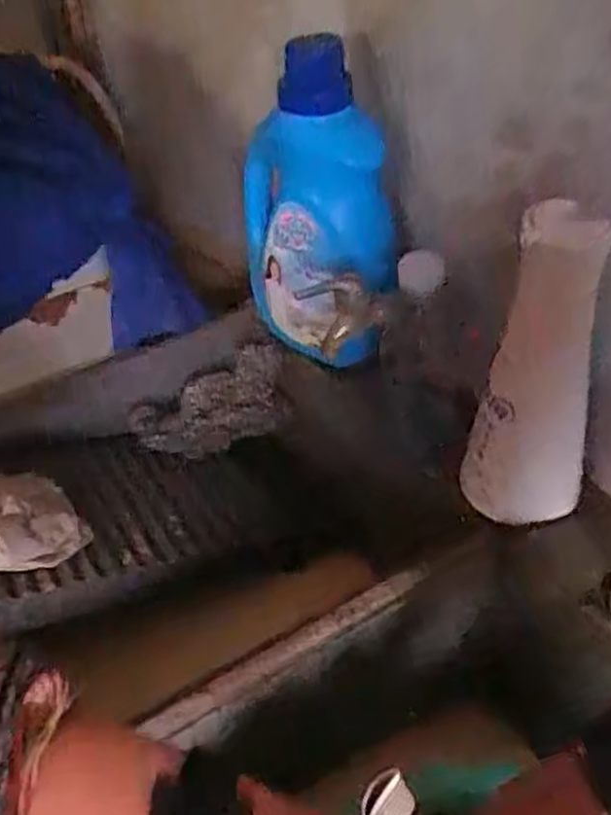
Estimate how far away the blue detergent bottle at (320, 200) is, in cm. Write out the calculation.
Edge pixels: (305, 35), (333, 367)
True size ≈ 30.9 cm
Size in the image = √((333 - 305)² + (367 - 35)²) = 333 px
Focal length ≈ 760 px
Depth = focal length × true size / size in the image = 760 × 30.9 / 333 = 70.5 cm
